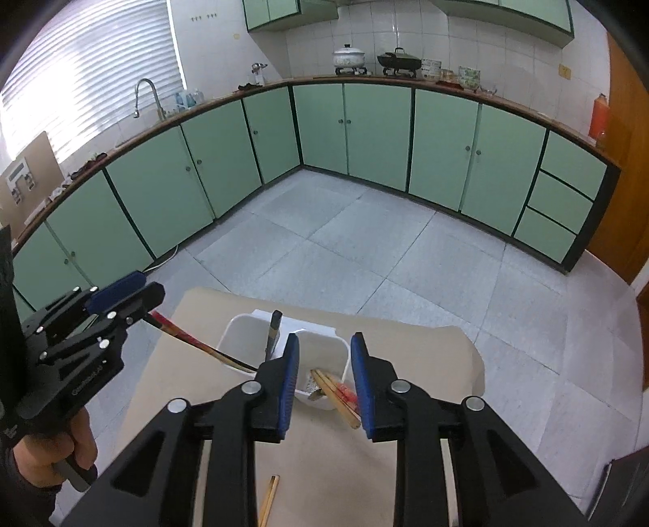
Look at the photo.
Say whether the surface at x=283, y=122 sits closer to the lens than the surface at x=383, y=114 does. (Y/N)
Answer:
N
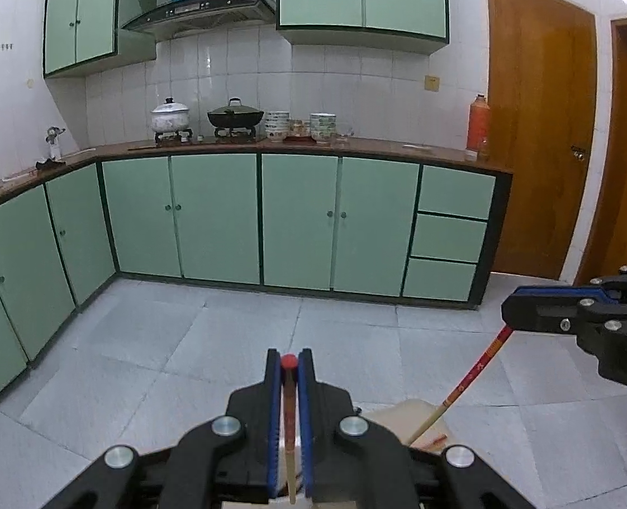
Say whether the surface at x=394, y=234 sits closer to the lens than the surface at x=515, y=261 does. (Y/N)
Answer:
Y
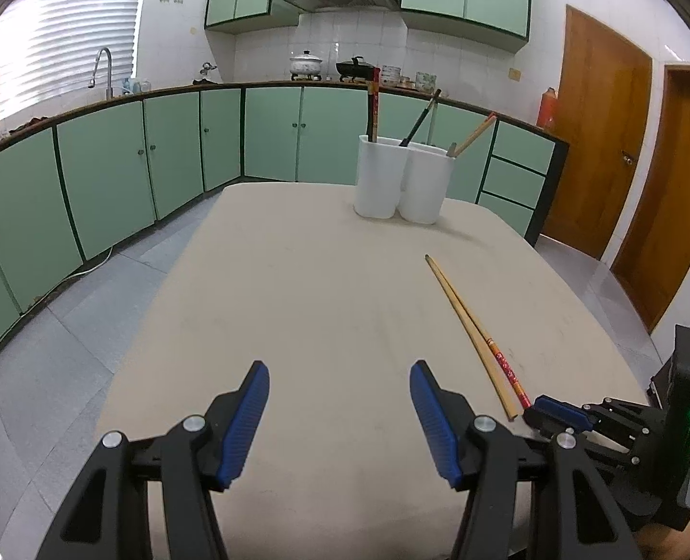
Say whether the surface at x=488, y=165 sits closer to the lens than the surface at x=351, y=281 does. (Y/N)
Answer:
N
